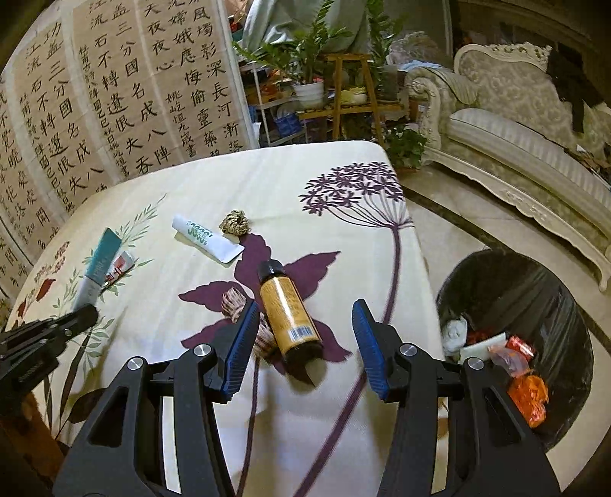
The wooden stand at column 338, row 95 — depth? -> 92.8 centimetres
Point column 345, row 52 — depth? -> 112.8 centimetres
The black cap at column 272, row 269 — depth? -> 15.5 centimetres
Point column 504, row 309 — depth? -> 24.8 centimetres
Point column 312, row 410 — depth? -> 10.6 centimetres
